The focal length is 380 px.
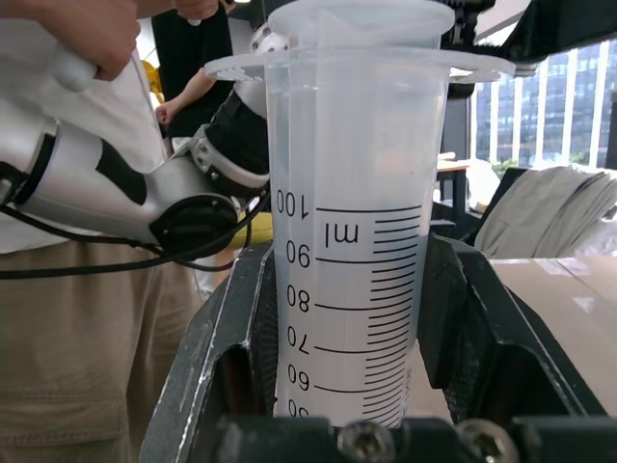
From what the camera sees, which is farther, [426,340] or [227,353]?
[426,340]

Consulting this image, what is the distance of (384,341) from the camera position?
0.281ft

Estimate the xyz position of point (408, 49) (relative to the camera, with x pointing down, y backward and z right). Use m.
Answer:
(-0.032, -0.067, 0.019)

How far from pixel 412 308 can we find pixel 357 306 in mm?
15

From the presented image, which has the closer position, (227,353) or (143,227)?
(227,353)

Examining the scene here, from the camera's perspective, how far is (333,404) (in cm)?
9.1

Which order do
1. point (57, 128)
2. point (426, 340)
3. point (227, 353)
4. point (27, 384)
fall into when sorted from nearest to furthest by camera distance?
1. point (227, 353)
2. point (426, 340)
3. point (57, 128)
4. point (27, 384)

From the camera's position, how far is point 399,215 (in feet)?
0.251

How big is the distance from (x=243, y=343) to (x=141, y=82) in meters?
0.584

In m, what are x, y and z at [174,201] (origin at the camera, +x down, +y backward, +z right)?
(-0.022, -0.281, -0.096)

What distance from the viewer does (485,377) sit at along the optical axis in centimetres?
6.3

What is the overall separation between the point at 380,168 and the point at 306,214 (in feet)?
0.057

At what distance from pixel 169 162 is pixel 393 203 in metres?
0.256

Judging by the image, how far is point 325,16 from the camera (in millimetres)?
70

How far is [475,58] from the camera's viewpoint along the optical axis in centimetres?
7.3

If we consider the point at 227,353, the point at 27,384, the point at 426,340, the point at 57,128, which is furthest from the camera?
the point at 27,384

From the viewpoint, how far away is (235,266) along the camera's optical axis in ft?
0.272

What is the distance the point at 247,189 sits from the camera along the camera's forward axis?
29.9 centimetres

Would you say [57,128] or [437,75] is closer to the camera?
[437,75]

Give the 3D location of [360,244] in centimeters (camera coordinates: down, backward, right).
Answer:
(0.3, -7.6, 1.1)

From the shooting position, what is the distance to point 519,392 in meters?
0.061

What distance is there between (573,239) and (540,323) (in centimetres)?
131.7
